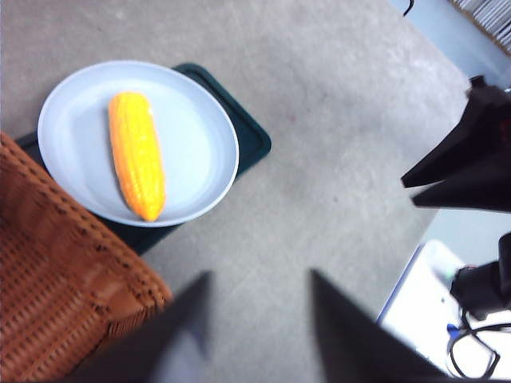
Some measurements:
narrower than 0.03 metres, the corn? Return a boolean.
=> False
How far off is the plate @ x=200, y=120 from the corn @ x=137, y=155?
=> It's about 0.117 metres.
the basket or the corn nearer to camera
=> the basket
